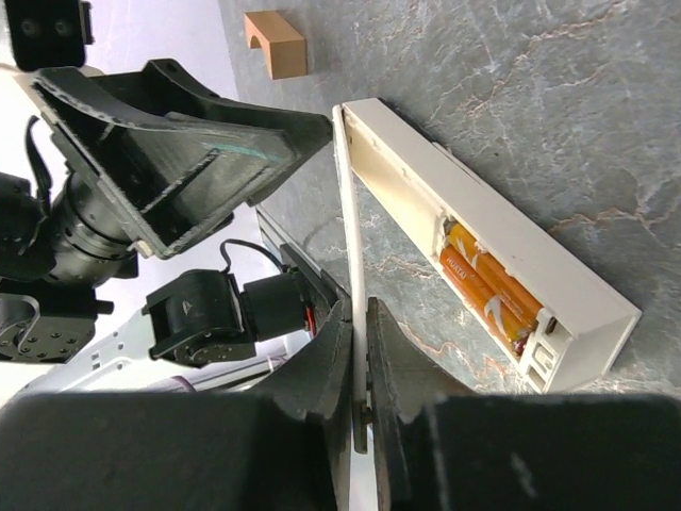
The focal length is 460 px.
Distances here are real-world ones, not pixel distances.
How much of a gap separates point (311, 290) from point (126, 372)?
0.605ft

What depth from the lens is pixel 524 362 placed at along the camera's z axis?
12.6 centimetres

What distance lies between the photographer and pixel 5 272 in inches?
10.90

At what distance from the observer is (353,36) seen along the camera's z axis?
23.4cm

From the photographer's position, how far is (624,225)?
11.0 cm

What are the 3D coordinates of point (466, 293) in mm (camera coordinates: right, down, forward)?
(41, 12, 146)

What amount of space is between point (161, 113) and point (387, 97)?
0.443 ft

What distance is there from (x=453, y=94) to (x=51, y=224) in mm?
246

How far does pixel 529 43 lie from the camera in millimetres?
125

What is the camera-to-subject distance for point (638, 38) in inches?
3.75

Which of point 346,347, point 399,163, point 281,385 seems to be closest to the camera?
point 281,385

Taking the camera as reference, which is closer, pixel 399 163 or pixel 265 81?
pixel 399 163

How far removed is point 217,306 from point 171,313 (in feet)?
0.135

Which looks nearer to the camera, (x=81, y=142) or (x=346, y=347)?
(x=346, y=347)

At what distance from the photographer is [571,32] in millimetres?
111

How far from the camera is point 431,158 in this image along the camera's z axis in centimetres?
17.1

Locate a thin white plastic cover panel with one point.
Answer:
(348, 244)

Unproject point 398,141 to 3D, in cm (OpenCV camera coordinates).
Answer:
(2.3, -4.5, 18.1)
